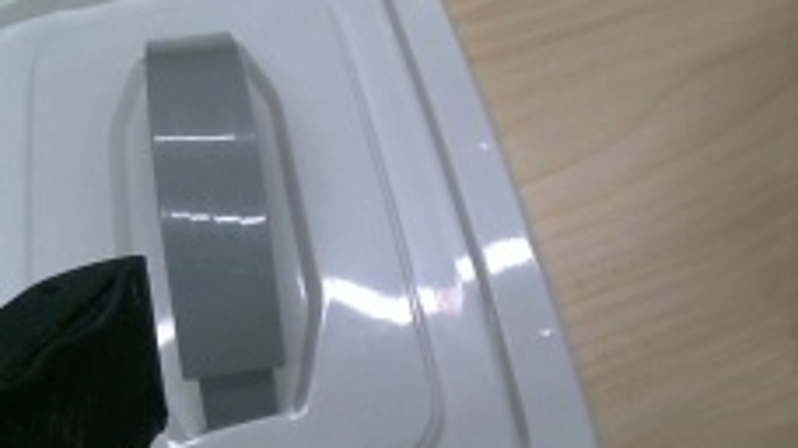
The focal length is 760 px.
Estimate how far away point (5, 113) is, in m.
0.239
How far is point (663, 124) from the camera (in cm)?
24.4
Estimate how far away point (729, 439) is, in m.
0.196
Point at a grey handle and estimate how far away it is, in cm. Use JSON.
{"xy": [211, 222], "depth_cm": 17.9}
